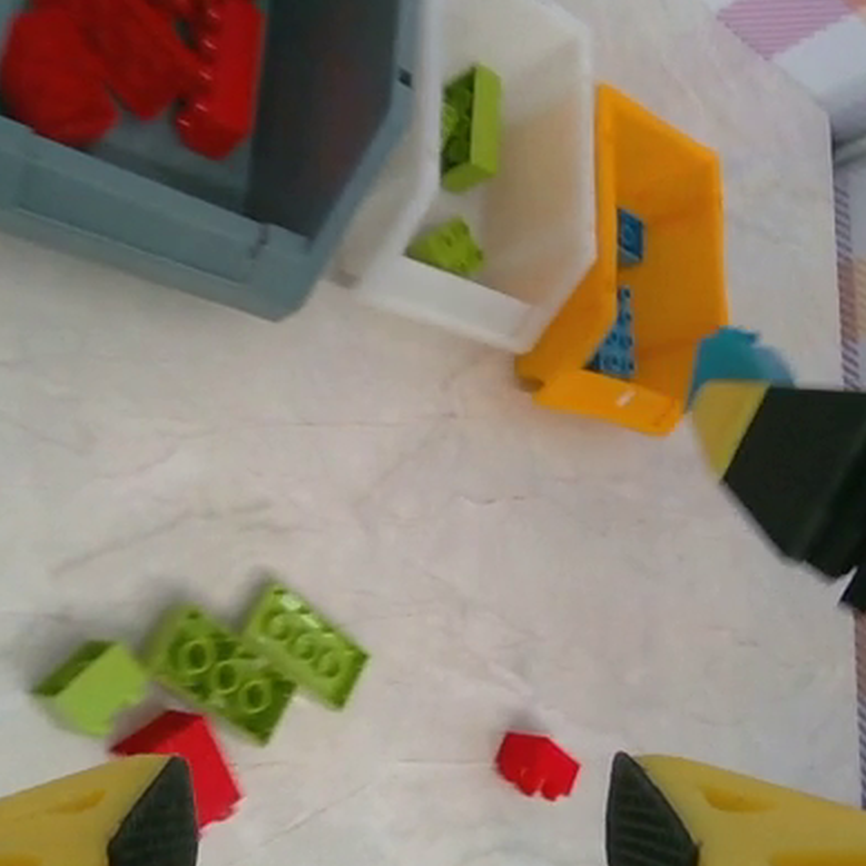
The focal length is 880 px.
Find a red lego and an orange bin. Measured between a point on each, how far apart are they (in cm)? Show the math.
Red lego: pixel (533, 762), depth: about 46.0 cm
Orange bin: pixel (657, 172), depth: about 55.4 cm
Difference in the image plane: about 35.6 cm
Depth difference = 55.4 - 46.0 = 9.4 cm
Total distance = sqrt(difference in the image plane^2 + depth difference^2) = sqrt(35.6^2 + 9.4^2) = 36.8 cm
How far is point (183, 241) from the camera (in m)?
0.342
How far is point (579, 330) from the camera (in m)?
0.476
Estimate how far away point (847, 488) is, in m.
0.263
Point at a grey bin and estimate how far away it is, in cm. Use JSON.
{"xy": [241, 232], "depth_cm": 34.9}
